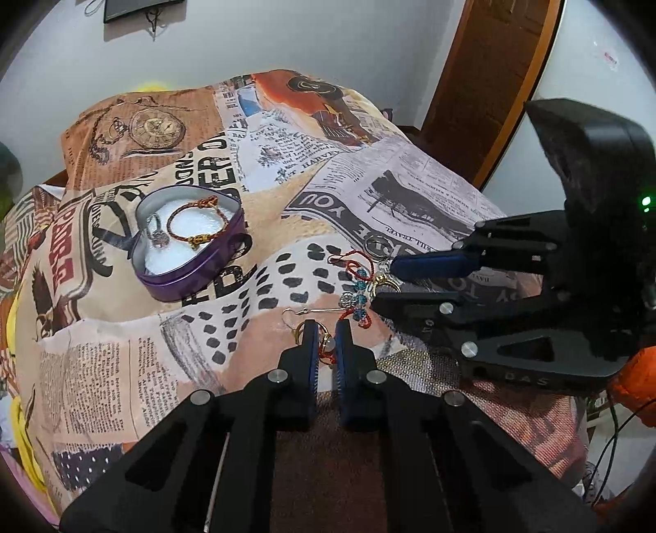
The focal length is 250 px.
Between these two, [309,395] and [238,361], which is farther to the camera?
[238,361]

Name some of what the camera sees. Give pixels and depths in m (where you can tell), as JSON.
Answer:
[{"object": "cloth", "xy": [409, 181], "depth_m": 0.296}, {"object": "small silver ring", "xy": [158, 234]}, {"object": "pale stone", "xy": [329, 342]}, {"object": "purple heart-shaped tin", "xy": [190, 251], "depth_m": 0.168}]

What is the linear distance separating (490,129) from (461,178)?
1.610m

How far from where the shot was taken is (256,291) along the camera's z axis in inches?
6.01

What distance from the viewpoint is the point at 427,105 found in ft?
5.706

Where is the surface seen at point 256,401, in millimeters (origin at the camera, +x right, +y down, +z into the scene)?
(-22, 42, 67)

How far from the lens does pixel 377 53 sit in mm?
1234

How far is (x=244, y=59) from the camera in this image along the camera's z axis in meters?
0.930

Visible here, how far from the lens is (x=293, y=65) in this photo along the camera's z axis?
1.097 metres

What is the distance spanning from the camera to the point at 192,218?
0.614 ft

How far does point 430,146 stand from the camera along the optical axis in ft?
6.254

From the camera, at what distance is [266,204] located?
236mm

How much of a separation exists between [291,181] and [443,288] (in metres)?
0.180

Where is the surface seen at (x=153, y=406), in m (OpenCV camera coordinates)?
(-0.107, 0.087, 0.107)

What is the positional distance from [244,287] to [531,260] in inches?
7.47

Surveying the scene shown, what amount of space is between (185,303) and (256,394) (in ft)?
0.426

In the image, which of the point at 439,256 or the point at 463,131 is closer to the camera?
the point at 439,256

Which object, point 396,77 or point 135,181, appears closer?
point 135,181
